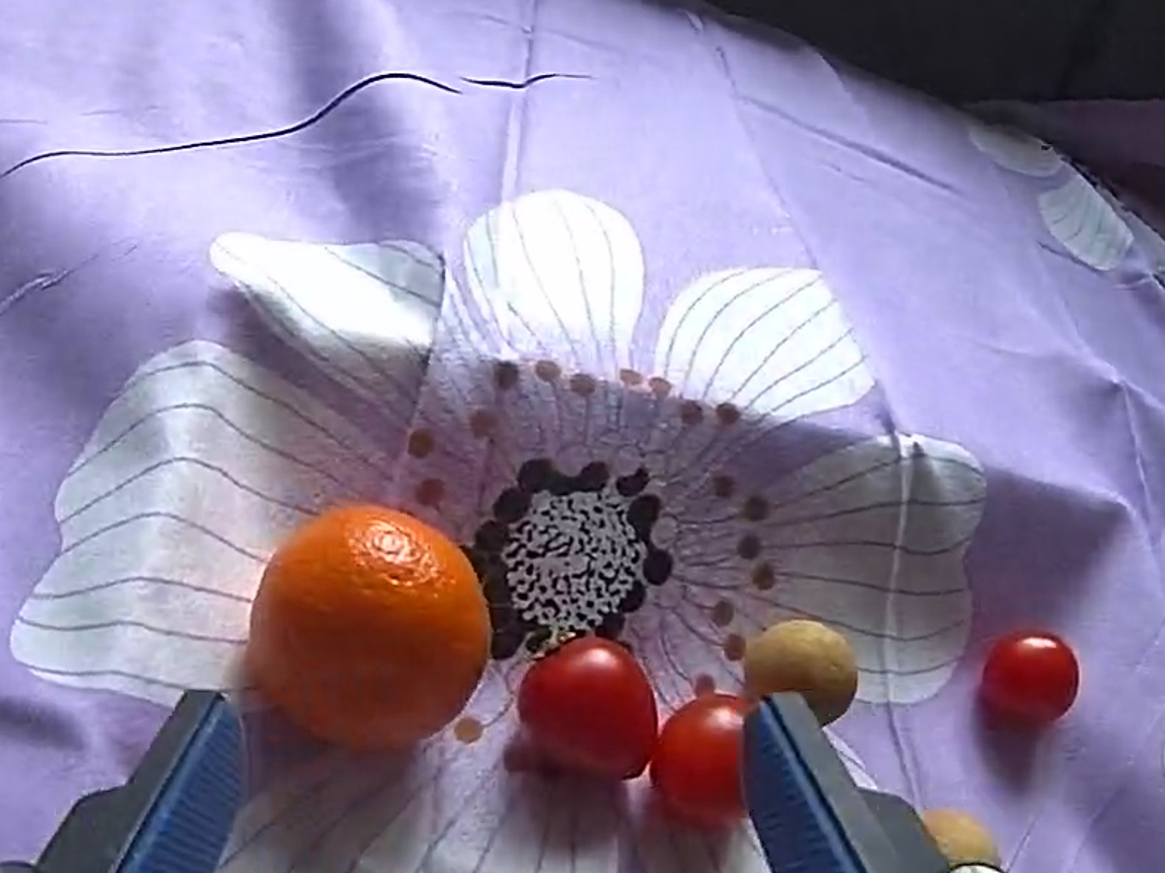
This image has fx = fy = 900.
> 54 mm: is the orange located at <366, 628> wider than that?
no
> Find the depth of the orange located at <366, 628>.
roughly 152 mm
